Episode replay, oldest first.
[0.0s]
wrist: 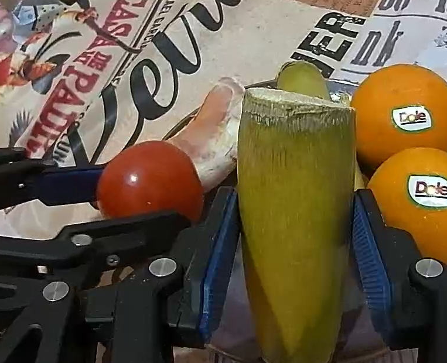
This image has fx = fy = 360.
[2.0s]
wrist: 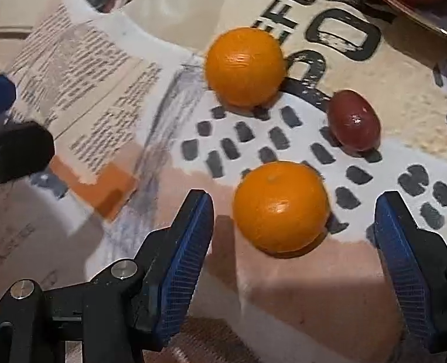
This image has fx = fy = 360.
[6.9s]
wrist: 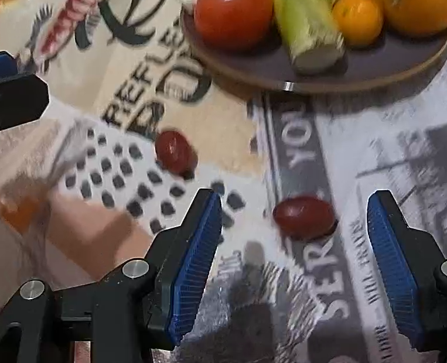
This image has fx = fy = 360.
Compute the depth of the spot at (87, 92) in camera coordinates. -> 262 mm
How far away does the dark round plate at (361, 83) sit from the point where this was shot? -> 170 mm
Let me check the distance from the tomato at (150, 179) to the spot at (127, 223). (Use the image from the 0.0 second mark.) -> 28 mm
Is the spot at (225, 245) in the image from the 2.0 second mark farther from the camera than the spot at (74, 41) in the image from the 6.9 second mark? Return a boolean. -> false
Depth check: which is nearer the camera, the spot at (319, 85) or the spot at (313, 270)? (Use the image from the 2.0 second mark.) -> the spot at (313, 270)
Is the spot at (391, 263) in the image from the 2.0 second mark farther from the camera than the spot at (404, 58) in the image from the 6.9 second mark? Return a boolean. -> false
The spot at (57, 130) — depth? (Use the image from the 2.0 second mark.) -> 183 mm
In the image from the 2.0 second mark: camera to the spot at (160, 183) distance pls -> 157 mm
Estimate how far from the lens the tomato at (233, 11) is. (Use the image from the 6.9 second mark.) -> 189 mm
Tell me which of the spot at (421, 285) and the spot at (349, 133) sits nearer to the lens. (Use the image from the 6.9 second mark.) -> the spot at (421, 285)
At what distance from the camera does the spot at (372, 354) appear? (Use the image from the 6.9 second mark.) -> 131 mm
